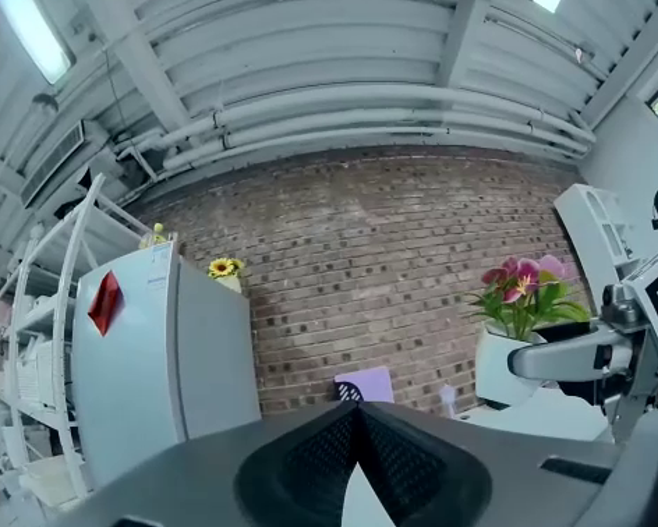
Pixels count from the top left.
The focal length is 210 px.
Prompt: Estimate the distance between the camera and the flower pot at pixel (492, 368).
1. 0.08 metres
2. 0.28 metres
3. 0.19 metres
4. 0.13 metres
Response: 4. 0.13 metres

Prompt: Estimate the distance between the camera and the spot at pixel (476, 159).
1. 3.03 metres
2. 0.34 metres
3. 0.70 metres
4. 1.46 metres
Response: 4. 1.46 metres

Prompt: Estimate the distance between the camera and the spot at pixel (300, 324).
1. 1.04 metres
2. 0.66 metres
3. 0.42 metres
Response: 1. 1.04 metres

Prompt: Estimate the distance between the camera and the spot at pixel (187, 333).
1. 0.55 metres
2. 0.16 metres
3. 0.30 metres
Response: 1. 0.55 metres

